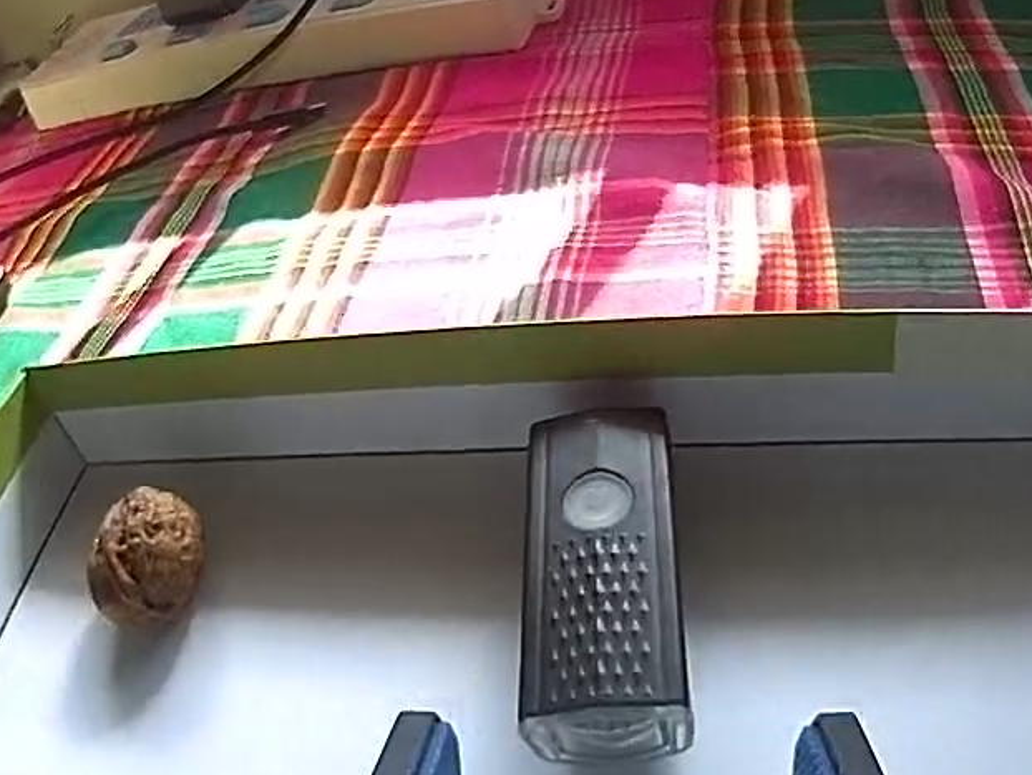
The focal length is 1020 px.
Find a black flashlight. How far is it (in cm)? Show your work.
Location: (601, 581)
Endpoints: (523, 593), (677, 579)
Size in pixels = sqrt((677 - 523)^2 + (593 - 579)^2) = 155 px
Real size ≈ 2.6 cm
Depth = focal length * real size / size in pixels = 1020 * 2.6 / 155 = 17.1 cm
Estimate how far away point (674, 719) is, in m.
0.156
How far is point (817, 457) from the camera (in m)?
0.207
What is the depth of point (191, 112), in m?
0.391
